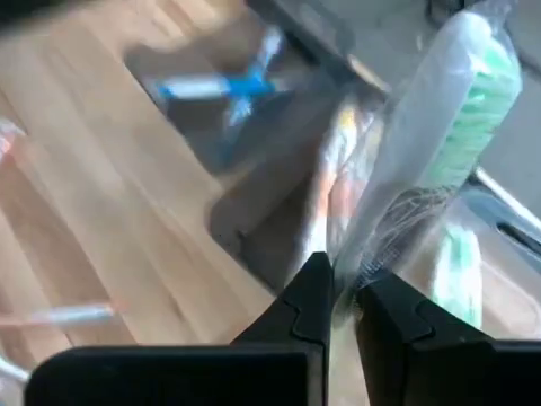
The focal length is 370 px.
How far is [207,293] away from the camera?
0.333m

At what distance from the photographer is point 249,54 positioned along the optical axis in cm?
45.1

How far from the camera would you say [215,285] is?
336 millimetres

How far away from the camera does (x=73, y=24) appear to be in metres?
0.494

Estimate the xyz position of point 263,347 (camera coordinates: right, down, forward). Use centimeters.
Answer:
(-0.1, 1.4, 3.6)

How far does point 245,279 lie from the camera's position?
0.337 meters

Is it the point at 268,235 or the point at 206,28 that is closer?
the point at 268,235

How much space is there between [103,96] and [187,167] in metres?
0.144

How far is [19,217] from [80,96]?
152 mm

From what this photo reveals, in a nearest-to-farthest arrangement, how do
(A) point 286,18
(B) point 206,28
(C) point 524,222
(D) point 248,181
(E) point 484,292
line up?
(C) point 524,222
(E) point 484,292
(D) point 248,181
(A) point 286,18
(B) point 206,28

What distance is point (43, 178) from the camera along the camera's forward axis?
39.7 centimetres

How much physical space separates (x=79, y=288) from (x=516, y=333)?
388 millimetres

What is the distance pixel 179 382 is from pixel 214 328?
0.984ft

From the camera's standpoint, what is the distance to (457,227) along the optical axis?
0.296m

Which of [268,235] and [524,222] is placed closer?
[524,222]

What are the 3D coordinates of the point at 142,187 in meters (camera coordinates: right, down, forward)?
(-0.128, -0.015, 0.385)

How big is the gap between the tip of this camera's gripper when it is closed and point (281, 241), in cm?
24.2

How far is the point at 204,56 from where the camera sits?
458 mm

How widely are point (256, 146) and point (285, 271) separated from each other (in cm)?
14.0

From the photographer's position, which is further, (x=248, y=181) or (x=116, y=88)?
(x=116, y=88)

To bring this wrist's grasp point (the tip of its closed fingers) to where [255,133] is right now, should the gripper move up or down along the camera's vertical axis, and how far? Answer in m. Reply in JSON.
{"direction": "up", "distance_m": 0.094}

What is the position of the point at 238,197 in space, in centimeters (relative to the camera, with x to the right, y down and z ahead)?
(-3.1, -0.5, 37.3)

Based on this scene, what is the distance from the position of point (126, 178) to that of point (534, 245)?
0.382 m

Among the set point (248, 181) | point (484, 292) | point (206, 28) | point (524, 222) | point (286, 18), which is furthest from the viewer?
point (206, 28)

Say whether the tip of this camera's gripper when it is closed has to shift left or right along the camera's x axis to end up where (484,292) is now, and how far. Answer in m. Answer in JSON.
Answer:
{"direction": "right", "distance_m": 0.171}

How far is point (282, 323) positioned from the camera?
2.54 inches

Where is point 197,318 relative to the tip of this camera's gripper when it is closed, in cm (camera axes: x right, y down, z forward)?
(-8.4, 8.2, 21.8)
